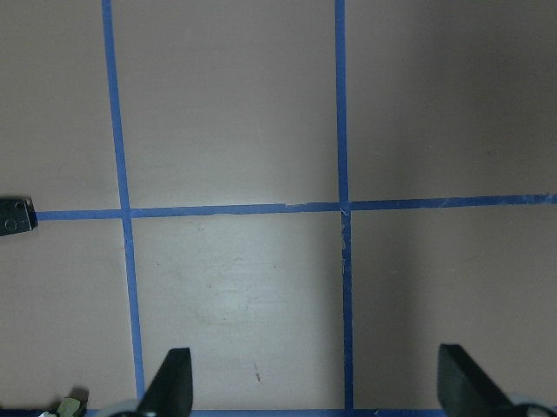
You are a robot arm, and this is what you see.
Q: please estimate depth for the spot at (237, 157)
A rough figure will do.
A: I'd say 431 mm.
Q: Tell me the distance between the camera and the spot at (498, 22). A rough figure will do.
A: Roughly 399 mm from the viewpoint.
Q: Can you tell how far the spot at (148, 14) is from the camera? A rough figure will do.
A: Roughly 416 mm.
Q: Pick the nearer of the spot at (499, 404) and the spot at (78, 48).
A: The spot at (499, 404), I think.
Q: Tell me the distance from the viewpoint to the spot at (535, 397). A rough figure will do.
A: Approximately 449 mm.
Q: Work out how far the spot at (345, 331) is from the camera's viewpoint. A rough figure will do.
A: Its depth is about 450 mm.
